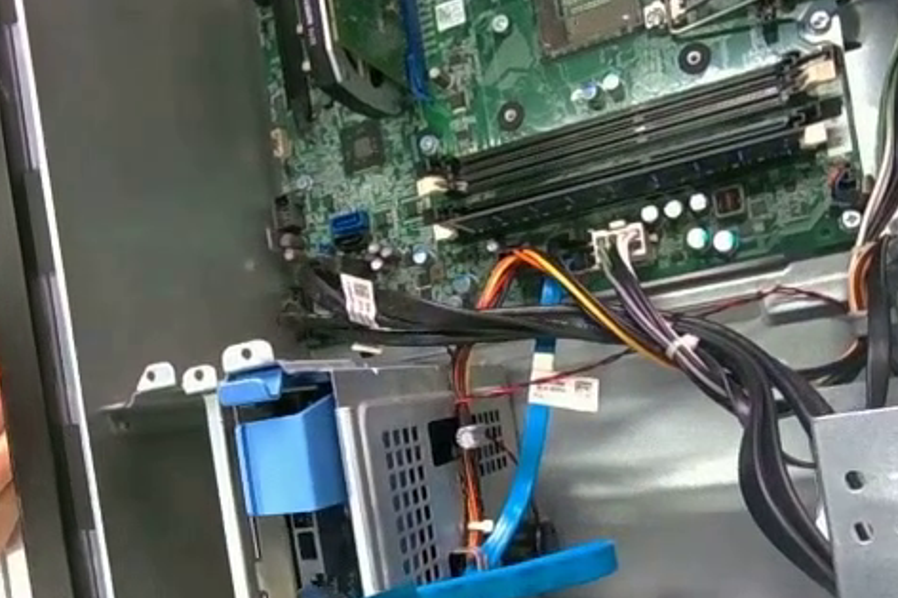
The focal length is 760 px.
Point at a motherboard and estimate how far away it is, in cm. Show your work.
Position in the image: (488, 94)
Edges: (273, 119), (847, 119)
Span in pixels = 847 - 273 = 574 px
True span ~ 25.4 cm
Depth = focal length * true span / span in pixels = 760 * 25.4 / 574 = 33.6 cm
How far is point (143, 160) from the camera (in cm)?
27.8
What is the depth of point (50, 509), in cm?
22.3
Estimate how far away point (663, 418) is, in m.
0.321
